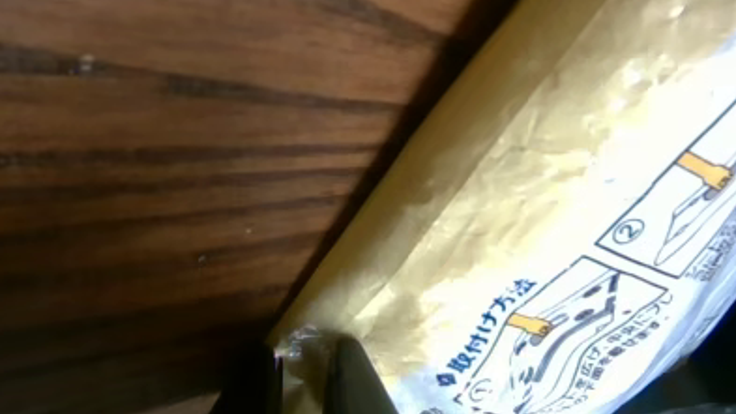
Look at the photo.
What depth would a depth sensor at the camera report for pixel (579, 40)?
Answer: Approximately 8.5 centimetres.
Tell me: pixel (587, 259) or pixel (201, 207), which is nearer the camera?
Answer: Pixel (201, 207) sits closer.
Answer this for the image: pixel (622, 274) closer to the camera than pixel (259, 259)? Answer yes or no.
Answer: No.
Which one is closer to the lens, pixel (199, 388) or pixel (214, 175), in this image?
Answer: Pixel (214, 175) is closer to the camera.
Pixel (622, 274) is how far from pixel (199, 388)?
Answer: Roughly 7.3 centimetres in a straight line.
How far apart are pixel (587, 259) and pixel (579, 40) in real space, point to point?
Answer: That's roughly 3.8 centimetres.
